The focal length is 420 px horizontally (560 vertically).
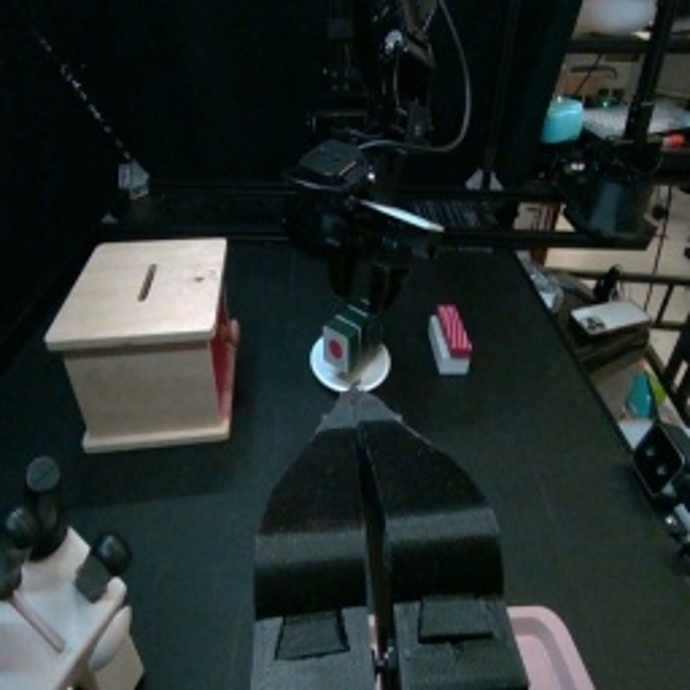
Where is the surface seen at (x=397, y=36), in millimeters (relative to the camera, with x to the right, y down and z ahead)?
(49, -222, 398)

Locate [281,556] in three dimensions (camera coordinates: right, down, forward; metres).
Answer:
(-0.009, 0.023, 0.061)

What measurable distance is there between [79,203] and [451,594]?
893 millimetres

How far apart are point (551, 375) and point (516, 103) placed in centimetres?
53.0

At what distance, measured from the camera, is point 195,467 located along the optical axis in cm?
42.5

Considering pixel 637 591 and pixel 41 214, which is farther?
pixel 41 214

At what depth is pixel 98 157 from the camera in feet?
2.677

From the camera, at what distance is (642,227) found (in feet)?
2.435

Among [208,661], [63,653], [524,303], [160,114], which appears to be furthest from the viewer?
[160,114]

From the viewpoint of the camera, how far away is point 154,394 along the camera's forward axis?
0.421 m

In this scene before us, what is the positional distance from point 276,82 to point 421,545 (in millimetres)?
925

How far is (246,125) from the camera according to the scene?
35.41 inches

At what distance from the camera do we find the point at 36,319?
1.965 feet

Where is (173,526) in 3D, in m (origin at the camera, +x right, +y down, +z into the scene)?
(-0.157, 0.122, 0.383)

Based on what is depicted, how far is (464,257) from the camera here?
2.342 ft

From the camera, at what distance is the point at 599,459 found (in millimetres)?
441

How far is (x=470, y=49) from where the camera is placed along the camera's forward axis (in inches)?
32.89

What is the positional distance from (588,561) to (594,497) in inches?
2.43

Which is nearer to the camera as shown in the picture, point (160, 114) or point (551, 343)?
point (551, 343)

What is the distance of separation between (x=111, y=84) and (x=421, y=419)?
814 millimetres

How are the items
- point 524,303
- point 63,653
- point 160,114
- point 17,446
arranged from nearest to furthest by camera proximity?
point 63,653 → point 17,446 → point 524,303 → point 160,114

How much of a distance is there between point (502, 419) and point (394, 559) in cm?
45.1

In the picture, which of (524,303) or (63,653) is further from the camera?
(524,303)
